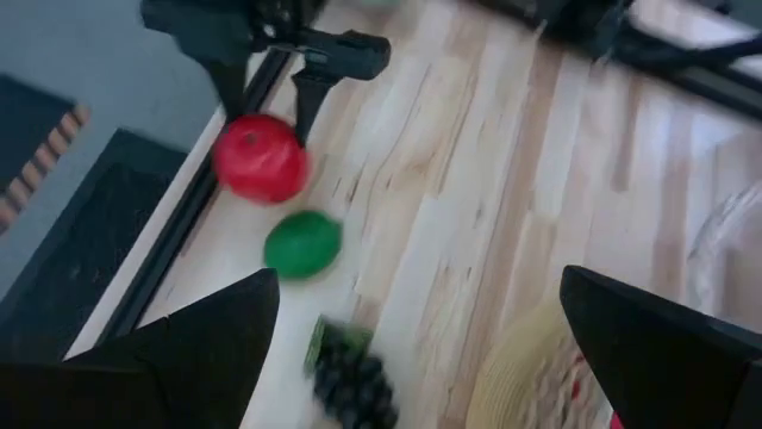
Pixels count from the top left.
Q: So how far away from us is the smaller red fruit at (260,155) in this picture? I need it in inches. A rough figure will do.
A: 13 inches.
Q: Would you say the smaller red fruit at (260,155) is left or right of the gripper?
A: Left.
